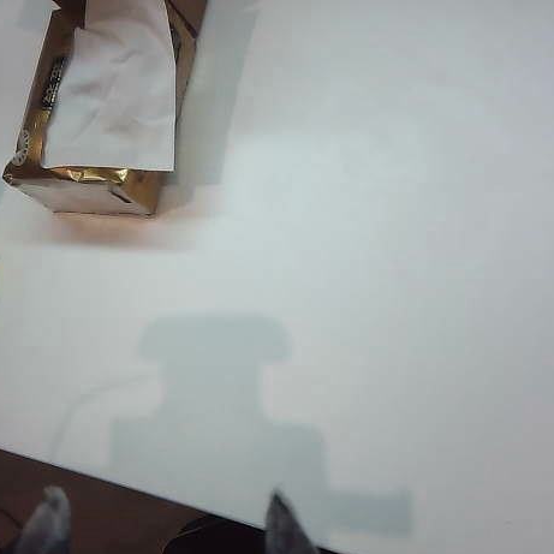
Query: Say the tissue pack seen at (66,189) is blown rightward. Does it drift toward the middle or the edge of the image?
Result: the middle
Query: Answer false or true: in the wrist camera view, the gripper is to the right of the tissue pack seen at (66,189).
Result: true
